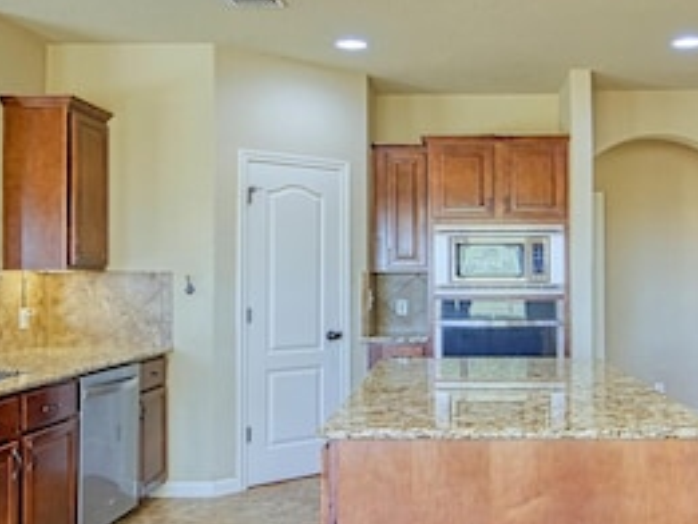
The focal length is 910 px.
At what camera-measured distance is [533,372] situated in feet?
11.7

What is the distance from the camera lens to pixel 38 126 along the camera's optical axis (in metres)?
4.92

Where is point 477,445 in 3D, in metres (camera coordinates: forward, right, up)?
(2.37, 0.34, -0.48)

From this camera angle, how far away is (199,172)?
5.34 m

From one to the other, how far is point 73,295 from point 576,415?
3.70 m

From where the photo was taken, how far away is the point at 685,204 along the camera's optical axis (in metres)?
7.07

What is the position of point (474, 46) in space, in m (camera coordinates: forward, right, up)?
(5.17, 0.73, 1.24)

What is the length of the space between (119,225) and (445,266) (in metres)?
2.01

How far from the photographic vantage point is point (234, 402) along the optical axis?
5.40 meters

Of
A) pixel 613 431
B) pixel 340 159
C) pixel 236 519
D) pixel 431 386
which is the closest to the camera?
pixel 613 431

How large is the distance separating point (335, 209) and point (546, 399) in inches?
129

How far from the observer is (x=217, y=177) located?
17.5 feet

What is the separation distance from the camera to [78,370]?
4.20 meters

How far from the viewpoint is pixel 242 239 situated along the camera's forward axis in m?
5.46

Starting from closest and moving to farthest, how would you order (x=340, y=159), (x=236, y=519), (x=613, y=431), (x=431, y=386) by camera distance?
1. (x=613, y=431)
2. (x=431, y=386)
3. (x=236, y=519)
4. (x=340, y=159)

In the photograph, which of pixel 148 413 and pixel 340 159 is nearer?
pixel 148 413

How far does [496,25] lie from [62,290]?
288cm

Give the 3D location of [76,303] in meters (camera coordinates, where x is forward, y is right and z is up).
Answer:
(5.46, -1.55, -0.24)

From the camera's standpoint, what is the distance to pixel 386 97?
6640 millimetres

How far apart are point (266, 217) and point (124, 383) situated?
4.60 ft

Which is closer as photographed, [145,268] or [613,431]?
[613,431]

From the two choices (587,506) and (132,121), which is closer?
(587,506)

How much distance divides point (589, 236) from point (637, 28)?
1499 mm
